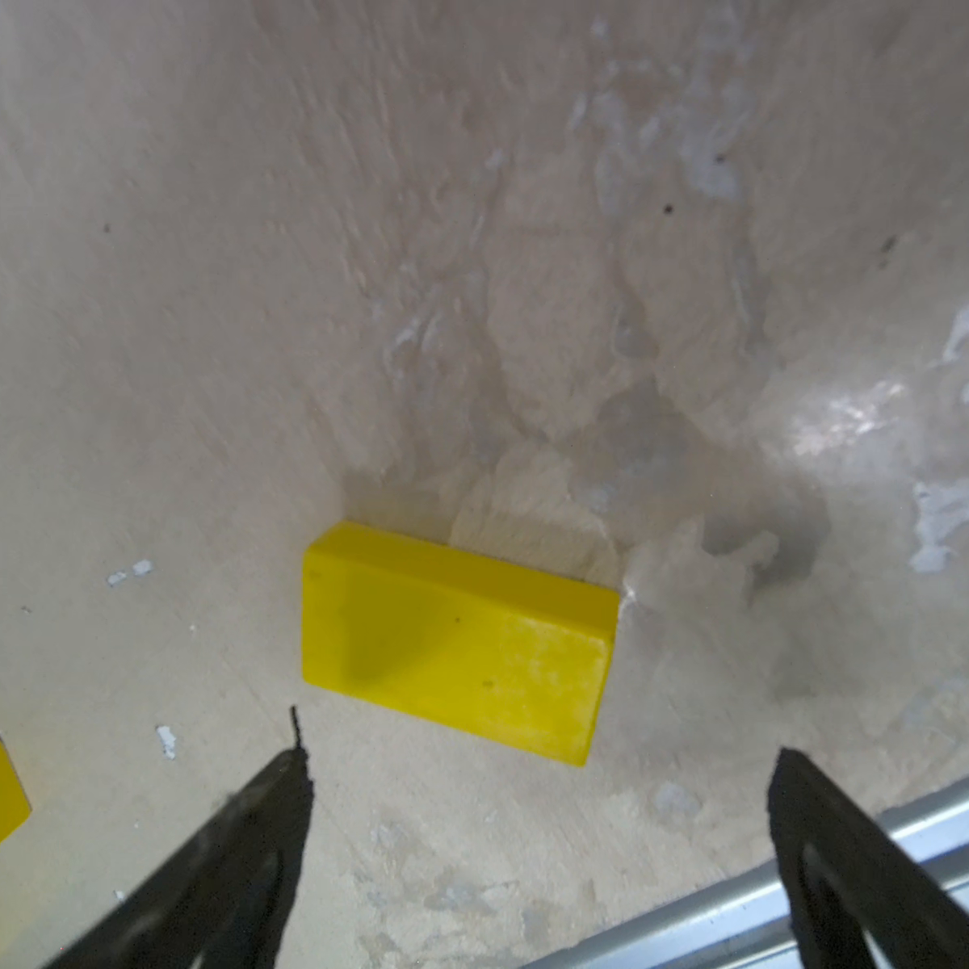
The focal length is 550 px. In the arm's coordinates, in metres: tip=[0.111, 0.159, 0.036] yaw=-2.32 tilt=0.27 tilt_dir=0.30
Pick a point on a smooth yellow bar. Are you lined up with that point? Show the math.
Smooth yellow bar: at (445, 634)
Where the gripper would land: (547, 740)
Gap right in the picture ~ -0.019 m
Gap up in the picture ~ 0.019 m
Picture right, in the arm's axes = (cos(yaw), sin(yaw)) = (cos(-2.32), sin(-2.32)) = (-0.681, -0.732)
Picture up, in the arm's axes = (-sin(yaw), cos(yaw)) = (0.732, -0.681)
Move = gap right * picture right + gap up * picture up = -0.019 * (-0.681, -0.732) + 0.019 * (0.732, -0.681) = (0.027, 0.001) m
New position = tip + move = (0.111, 0.159) + (0.027, 0.001) = (0.138, 0.160) m
Length of the move = sqrt(0.027**2 + 0.001**2) = 0.027 m
Lined up (within 0.02 m)? 0.027 >= 0.02, so no
